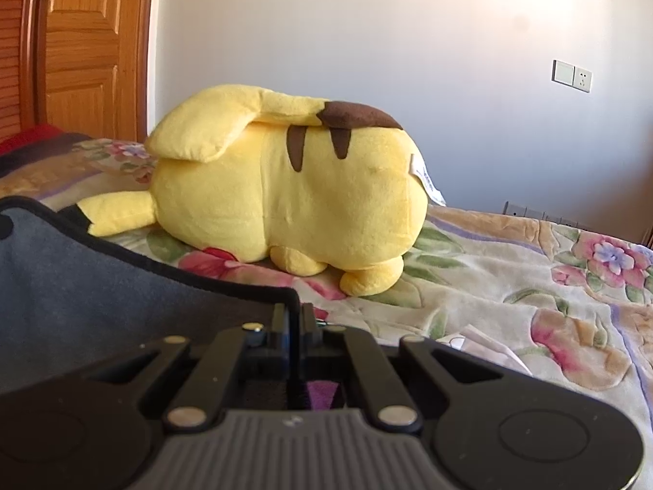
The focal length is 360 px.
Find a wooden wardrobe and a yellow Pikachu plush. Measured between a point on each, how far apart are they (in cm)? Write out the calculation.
Wooden wardrobe: pixel (27, 8), depth ≈ 56.1 cm
Yellow Pikachu plush: pixel (310, 183), depth ≈ 41.9 cm
Difference across the image ≈ 81.7 cm
Depth difference = 56.1 - 41.9 = 14.2 cm
Straight-line distance = sqrt(difference across the image^2 + depth difference^2) = sqrt(81.7^2 + 14.2^2) = 82.9 cm
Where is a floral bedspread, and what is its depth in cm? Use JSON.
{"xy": [578, 302], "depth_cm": 40.0}
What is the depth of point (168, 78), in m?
1.65
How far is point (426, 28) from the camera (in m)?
1.13
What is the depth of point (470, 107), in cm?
117.7
